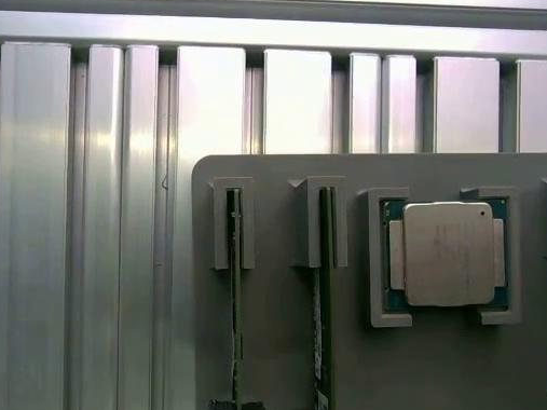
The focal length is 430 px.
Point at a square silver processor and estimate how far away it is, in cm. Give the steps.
Location: (447, 235)
Edge pixels: (448, 203), (451, 305)
Size in the image = √((451 − 448)² + (305 − 203)²) = 102 px
Physical size ≈ 4.2 cm
Depth = focal length × physical size / size in the image = 430 × 4.2 / 102 = 17.7 cm
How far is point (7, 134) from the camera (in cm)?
19.0
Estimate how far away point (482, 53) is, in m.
0.197
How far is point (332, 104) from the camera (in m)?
0.196
